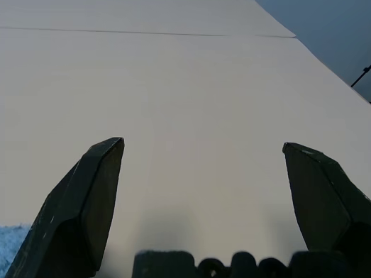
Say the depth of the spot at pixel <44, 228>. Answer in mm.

about 67 mm

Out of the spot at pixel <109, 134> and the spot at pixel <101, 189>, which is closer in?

the spot at pixel <101, 189>

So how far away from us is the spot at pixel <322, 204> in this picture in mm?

about 90 mm

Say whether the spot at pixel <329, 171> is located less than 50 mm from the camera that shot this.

no

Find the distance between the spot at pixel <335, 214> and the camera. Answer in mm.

about 83 mm

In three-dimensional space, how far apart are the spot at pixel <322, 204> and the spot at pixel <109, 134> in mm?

about 181 mm

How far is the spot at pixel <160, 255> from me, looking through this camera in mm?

about 64 mm

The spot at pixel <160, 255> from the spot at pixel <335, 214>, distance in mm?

about 54 mm

